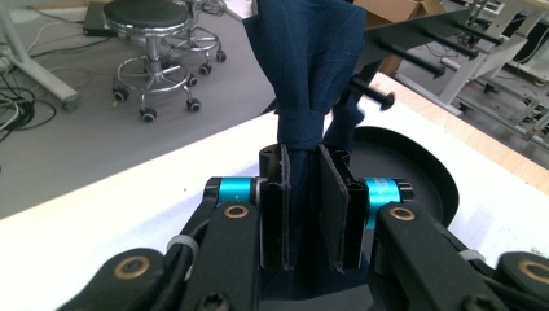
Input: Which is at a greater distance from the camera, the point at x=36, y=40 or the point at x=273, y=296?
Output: The point at x=36, y=40.
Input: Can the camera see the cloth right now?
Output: Yes.
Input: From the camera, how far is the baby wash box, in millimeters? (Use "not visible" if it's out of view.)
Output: not visible
